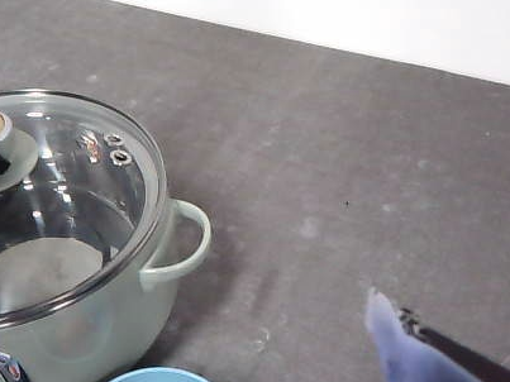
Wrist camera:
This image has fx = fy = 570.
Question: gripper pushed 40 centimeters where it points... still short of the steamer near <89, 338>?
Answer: No.

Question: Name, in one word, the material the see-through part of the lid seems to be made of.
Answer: Glass

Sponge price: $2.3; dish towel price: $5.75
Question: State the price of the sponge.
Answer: The sponge costs $2.3.

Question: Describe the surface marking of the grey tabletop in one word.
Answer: Smudged

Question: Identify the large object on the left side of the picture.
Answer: A cooking pot with a lid

